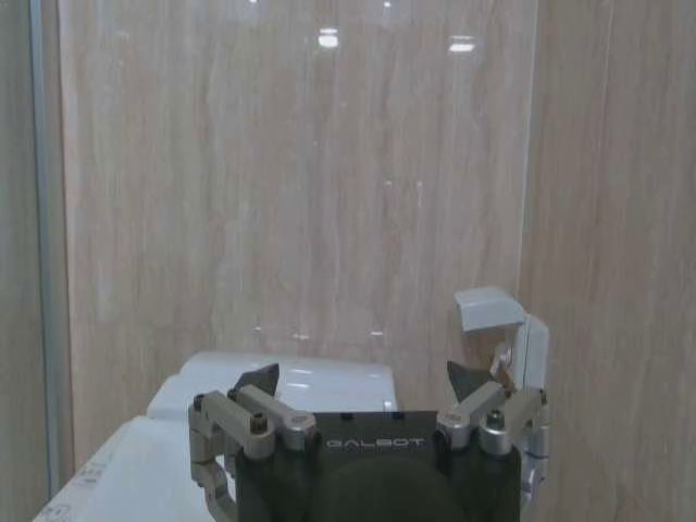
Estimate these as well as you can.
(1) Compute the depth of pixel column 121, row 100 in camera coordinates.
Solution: 80.9 cm
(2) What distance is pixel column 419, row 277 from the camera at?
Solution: 78.4 cm
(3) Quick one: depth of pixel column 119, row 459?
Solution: 47.6 cm
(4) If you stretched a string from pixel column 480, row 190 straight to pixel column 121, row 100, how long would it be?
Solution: 82.1 cm
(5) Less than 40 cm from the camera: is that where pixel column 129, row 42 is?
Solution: no
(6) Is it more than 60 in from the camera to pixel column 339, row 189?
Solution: no
